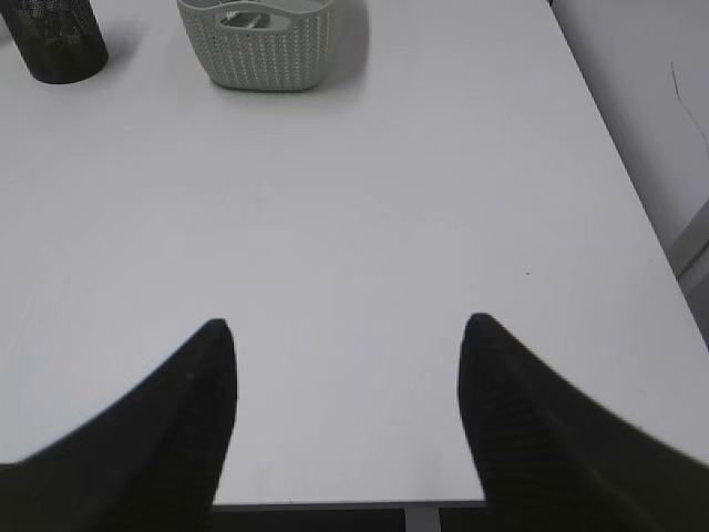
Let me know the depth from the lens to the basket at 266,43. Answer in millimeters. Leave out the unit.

477

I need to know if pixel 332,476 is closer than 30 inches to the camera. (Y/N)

Y.

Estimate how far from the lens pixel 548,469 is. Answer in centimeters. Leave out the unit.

7.6

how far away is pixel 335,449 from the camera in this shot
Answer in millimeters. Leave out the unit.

323

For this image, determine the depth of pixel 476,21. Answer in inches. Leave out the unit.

23.7

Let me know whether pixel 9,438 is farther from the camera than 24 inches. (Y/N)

N.

